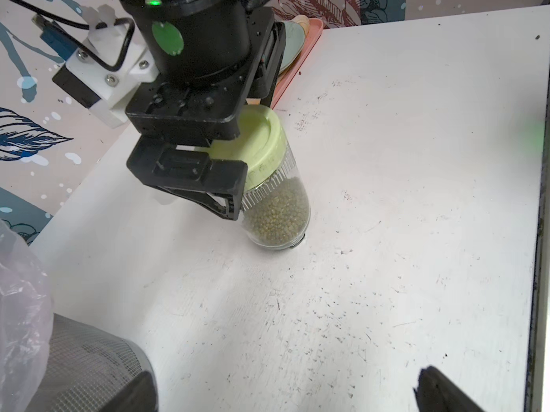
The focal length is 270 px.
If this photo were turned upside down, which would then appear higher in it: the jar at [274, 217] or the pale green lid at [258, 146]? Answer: the jar
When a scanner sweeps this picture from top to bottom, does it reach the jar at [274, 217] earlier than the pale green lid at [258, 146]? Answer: no
